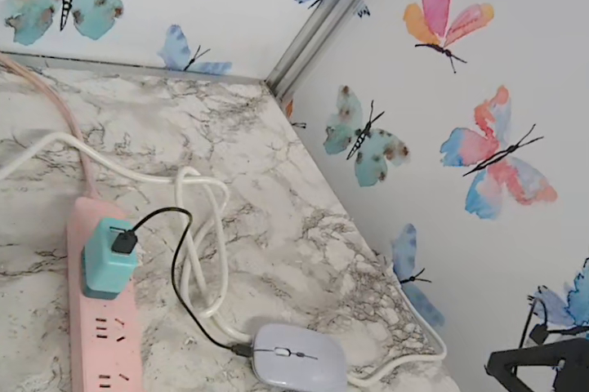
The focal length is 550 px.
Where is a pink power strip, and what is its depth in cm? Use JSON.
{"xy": [105, 322], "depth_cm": 40.8}
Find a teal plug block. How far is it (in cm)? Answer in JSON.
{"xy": [105, 268], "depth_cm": 38.7}
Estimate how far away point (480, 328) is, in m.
0.747
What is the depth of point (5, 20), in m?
0.529
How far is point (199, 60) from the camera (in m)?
0.743
